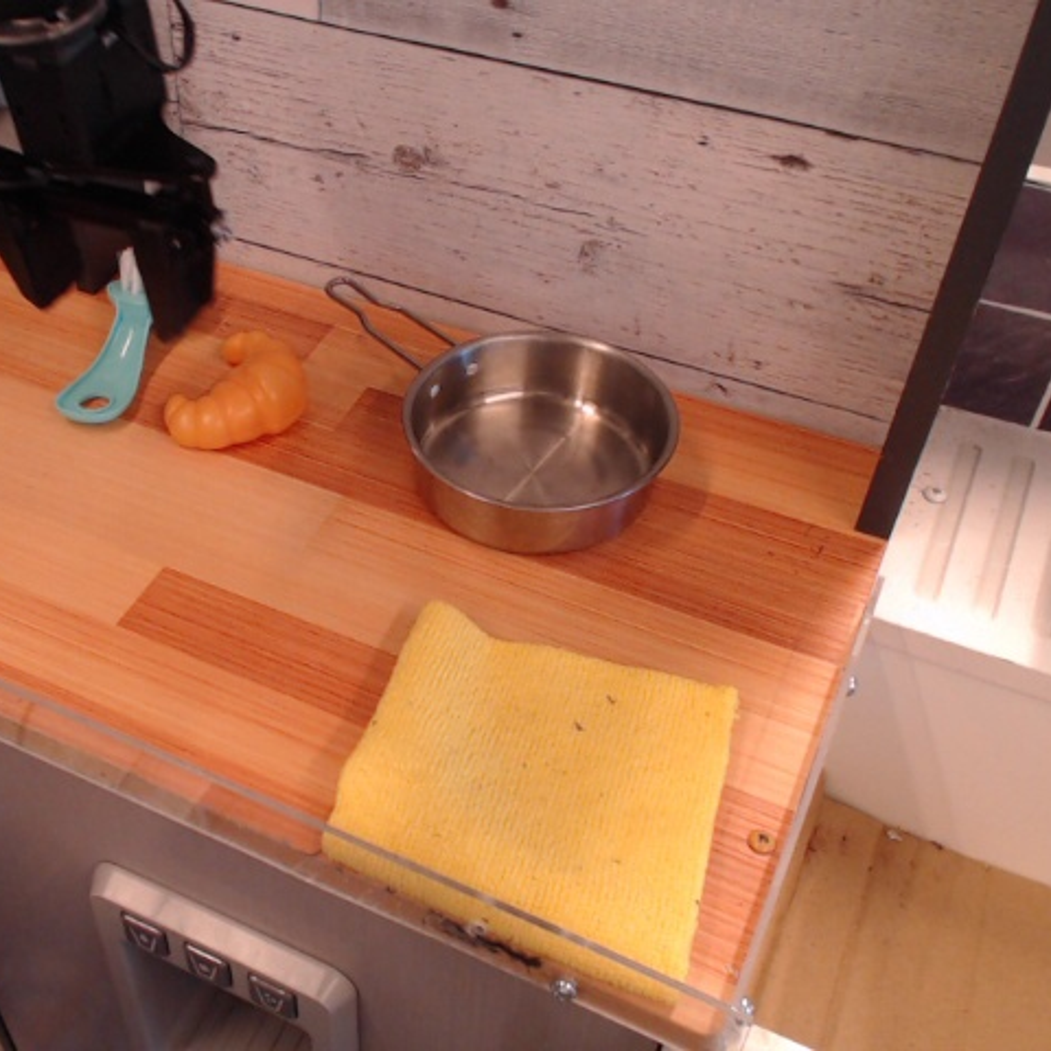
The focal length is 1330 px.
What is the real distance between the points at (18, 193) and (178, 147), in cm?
6.6
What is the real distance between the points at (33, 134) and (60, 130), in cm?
1.2
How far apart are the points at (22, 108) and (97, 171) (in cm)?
2.9
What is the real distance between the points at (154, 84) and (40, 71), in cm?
4.7
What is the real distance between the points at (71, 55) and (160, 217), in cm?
5.4
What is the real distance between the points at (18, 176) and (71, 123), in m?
0.052
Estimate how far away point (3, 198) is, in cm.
44.1
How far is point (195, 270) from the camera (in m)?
0.454
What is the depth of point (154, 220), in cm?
41.6
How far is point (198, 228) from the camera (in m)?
0.419
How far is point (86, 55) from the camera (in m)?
0.397
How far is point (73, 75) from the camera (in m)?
0.395
